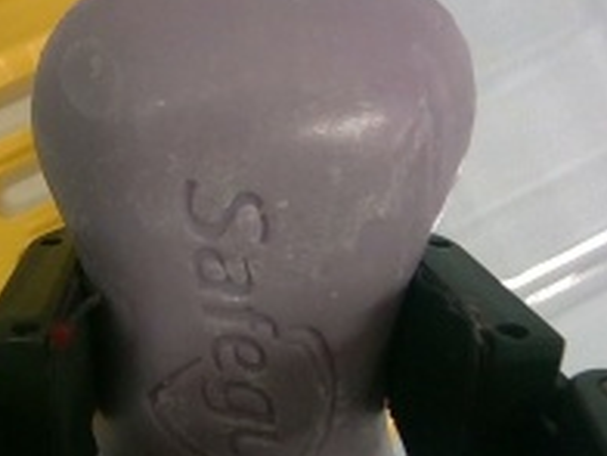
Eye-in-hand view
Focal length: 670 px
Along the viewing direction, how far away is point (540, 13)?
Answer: 17.6 cm
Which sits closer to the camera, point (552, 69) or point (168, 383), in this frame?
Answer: point (168, 383)
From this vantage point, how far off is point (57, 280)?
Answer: 8.0 cm
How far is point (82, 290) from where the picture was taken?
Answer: 8.4 cm
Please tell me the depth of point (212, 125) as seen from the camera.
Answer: 6.6 cm
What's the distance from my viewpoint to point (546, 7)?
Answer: 17.7 cm
